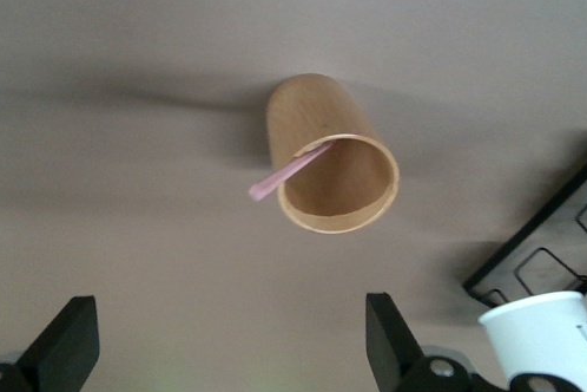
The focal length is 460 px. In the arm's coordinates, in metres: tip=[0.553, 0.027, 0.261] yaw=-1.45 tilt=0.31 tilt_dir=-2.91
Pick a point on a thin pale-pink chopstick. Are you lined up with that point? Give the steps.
Thin pale-pink chopstick: at (262, 189)
Going straight down, the gripper lands at: (236, 79)
Error right in the picture ≈ 0.016 m
Error up in the picture ≈ -0.039 m
Picture right, in the arm's axes = (cos(yaw), sin(yaw)) = (cos(-1.45), sin(-1.45)) = (0.121, -0.993)
Picture up, in the arm's axes = (-sin(yaw), cos(yaw)) = (0.993, 0.121)
Move = error right · picture right + error up · picture up = 0.016 · (0.121, -0.993) + (-0.039) · (0.993, 0.121) = (-0.037, -0.021) m
Goal = tip + move = (0.553, 0.027) + (-0.037, -0.021) = (0.516, 0.006) m
Distance to move = √((-0.037)² + (-0.021)²) = 0.043 m
Lined up (within 0.02 m)? 0.043 ≥ 0.02, so no
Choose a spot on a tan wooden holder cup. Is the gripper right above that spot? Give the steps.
Tan wooden holder cup: at (345, 189)
Going straight down, the gripper lands at: (236, 79)
Error right in the picture ≈ 0.083 m
Error up in the picture ≈ -0.065 m
Picture right, in the arm's axes = (cos(yaw), sin(yaw)) = (cos(-1.45), sin(-1.45)) = (0.121, -0.993)
Picture up, in the arm's axes = (-sin(yaw), cos(yaw)) = (0.993, 0.121)
Move = error right · picture right + error up · picture up = 0.083 · (0.121, -0.993) + (-0.065) · (0.993, 0.121) = (-0.055, -0.090) m
Goal = tip + move = (0.553, 0.027) + (-0.055, -0.090) = (0.498, -0.063) m
Distance to move = √((-0.055)² + (-0.090)²) = 0.105 m
Lined up (within 0.02 m)? 0.105 ≥ 0.02, so no
